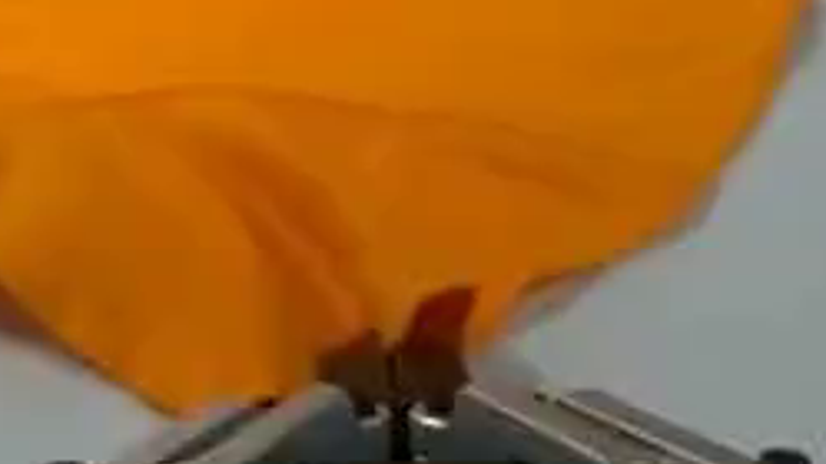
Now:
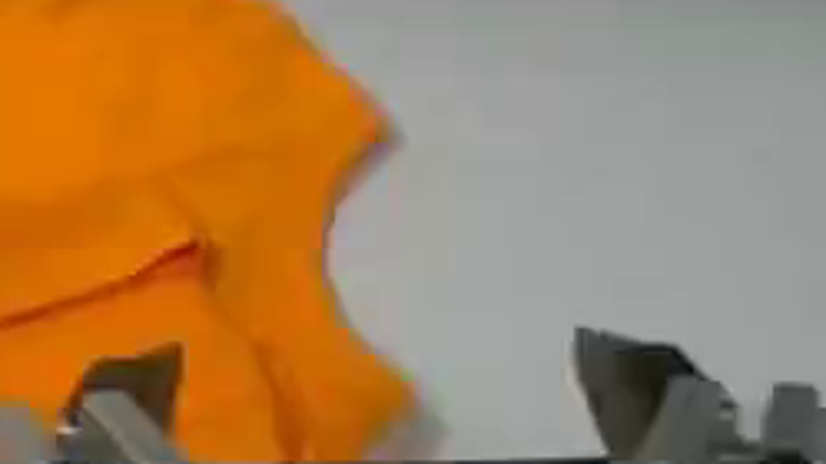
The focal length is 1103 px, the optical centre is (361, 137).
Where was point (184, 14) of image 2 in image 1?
out of view
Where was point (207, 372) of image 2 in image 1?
out of view
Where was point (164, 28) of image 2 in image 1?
out of view
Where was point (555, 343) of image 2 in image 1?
out of view
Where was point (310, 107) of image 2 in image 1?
out of view
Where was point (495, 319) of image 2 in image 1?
out of view
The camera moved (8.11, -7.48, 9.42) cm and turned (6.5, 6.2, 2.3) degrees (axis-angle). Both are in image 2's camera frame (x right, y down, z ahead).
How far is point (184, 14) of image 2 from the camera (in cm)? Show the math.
In image 1: out of view, so can't triangulate
Estimated depth ≈ 49.0 cm
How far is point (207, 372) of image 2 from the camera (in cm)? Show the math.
In image 1: out of view, so can't triangulate
Estimated depth ≈ 28.5 cm
